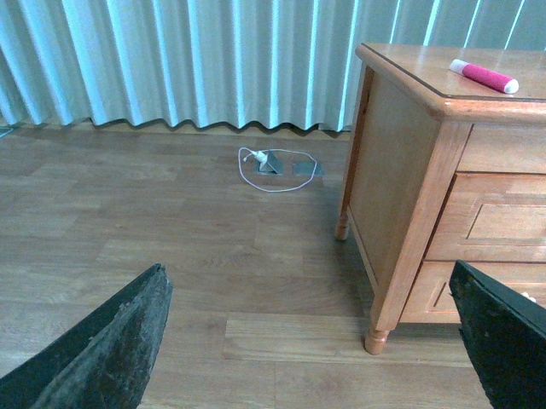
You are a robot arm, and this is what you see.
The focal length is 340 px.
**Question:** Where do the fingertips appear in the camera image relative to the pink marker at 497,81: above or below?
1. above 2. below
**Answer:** 2

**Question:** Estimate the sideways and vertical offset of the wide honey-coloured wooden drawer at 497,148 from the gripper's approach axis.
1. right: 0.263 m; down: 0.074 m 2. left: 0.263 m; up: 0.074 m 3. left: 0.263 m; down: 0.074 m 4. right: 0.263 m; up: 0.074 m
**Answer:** 1

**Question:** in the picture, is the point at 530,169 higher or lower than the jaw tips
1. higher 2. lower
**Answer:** 1

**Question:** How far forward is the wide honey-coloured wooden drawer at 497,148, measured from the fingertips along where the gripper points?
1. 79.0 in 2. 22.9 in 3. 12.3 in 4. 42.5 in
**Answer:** 3

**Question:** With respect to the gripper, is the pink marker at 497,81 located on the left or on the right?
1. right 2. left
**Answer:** 1

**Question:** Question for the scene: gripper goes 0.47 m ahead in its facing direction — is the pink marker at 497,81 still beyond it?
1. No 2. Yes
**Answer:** 1

